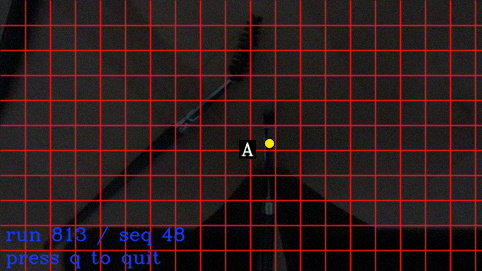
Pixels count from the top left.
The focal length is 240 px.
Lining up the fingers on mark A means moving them 0 mm to the right and 19 mm up.
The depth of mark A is 96 mm.
